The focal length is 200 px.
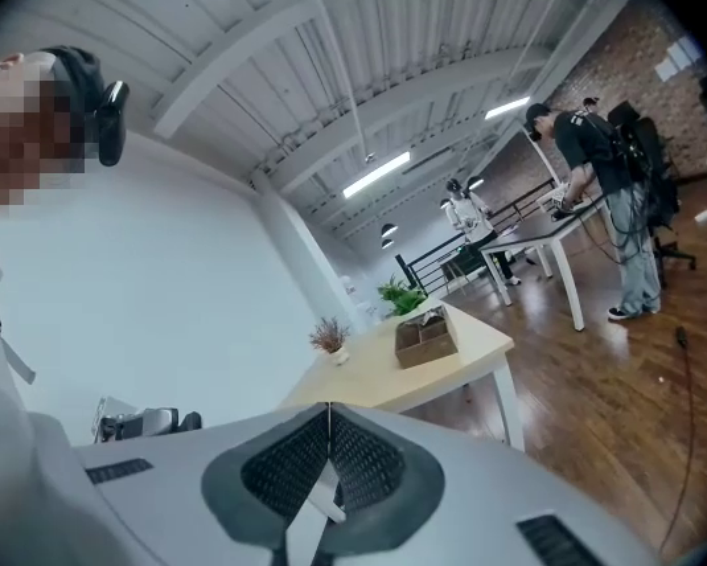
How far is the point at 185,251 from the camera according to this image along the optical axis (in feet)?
3.014

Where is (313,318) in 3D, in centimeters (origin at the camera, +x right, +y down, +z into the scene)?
(-39.3, 34.7, 193.4)

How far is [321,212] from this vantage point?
13.753 feet

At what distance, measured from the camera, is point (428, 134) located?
3534mm

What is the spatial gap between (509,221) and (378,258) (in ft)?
11.250

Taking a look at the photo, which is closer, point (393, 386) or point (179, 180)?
point (393, 386)

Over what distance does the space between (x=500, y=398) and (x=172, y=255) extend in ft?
5.046

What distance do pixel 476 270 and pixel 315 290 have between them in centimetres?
353.9

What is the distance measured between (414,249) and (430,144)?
2.586 meters

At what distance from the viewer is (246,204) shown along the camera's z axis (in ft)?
6.347

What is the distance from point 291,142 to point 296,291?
1800 mm

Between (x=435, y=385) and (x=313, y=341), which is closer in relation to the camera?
(x=435, y=385)

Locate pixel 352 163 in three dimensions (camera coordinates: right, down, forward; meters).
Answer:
(0.010, -2.084, 3.265)

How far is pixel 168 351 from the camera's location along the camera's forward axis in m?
0.581

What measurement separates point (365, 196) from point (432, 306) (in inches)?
157.90

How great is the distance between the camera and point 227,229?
141.0 cm

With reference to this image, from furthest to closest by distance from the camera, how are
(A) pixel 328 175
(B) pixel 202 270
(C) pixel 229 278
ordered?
(A) pixel 328 175, (C) pixel 229 278, (B) pixel 202 270

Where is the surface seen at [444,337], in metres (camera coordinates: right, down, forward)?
(0.277, 0.160, 0.567)

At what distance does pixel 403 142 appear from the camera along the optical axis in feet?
11.277

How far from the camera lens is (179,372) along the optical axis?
0.577 metres

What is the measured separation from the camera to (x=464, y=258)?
12.892 feet

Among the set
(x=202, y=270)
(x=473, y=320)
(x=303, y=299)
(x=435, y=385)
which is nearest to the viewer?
(x=435, y=385)
